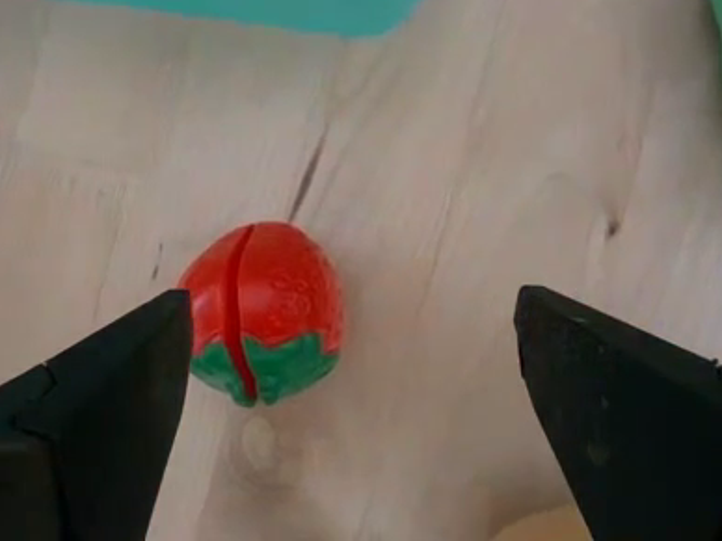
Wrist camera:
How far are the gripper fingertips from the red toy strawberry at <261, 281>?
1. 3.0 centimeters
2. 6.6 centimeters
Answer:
1
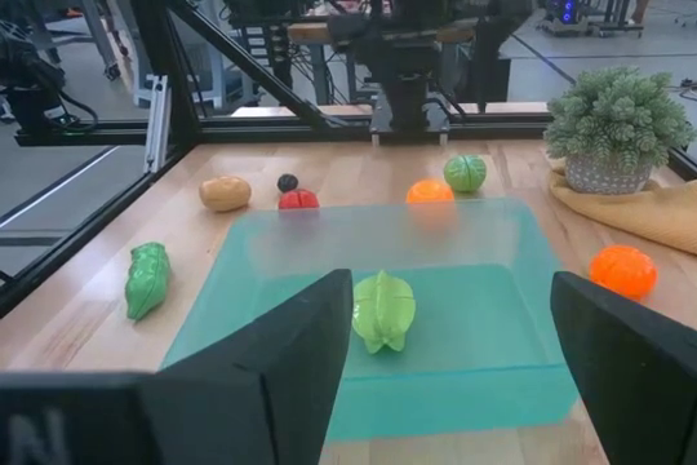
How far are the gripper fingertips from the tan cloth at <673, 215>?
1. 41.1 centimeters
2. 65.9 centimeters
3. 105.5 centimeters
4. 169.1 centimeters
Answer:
1
